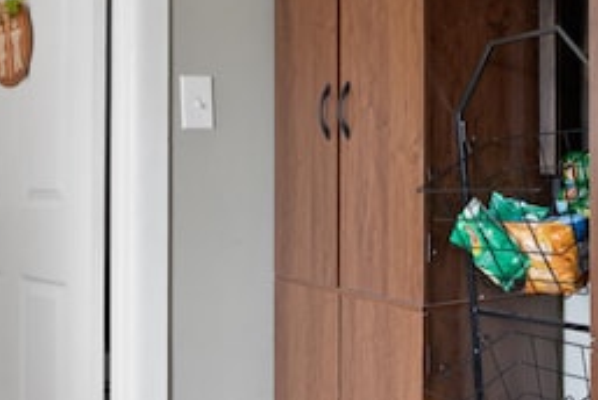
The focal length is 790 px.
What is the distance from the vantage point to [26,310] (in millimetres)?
2229

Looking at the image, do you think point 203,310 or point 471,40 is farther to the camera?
point 203,310

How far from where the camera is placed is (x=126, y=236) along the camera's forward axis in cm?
192

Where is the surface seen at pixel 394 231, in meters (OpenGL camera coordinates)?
(0.20, -0.06, -1.65)

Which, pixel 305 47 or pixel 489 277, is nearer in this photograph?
pixel 489 277

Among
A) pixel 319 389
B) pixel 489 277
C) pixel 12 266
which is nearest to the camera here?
pixel 489 277

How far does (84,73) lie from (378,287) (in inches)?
35.7

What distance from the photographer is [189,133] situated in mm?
1971

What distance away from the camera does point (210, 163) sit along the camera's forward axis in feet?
6.58

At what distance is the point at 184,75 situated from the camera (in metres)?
1.96

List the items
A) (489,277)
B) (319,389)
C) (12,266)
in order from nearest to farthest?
(489,277) < (319,389) < (12,266)

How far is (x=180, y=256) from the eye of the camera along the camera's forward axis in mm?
1974

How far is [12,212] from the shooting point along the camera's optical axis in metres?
2.26

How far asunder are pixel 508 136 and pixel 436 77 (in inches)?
9.1

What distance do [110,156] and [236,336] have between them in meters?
0.55

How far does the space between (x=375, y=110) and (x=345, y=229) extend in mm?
286

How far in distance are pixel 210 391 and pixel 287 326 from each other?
25 cm

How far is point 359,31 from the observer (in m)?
1.73

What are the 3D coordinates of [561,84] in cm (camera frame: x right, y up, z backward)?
(59, 26, -175)

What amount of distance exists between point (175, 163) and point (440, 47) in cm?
73

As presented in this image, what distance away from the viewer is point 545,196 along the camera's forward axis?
176 cm

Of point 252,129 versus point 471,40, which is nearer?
point 471,40

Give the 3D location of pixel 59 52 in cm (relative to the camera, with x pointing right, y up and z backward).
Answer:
(-61, 38, -206)
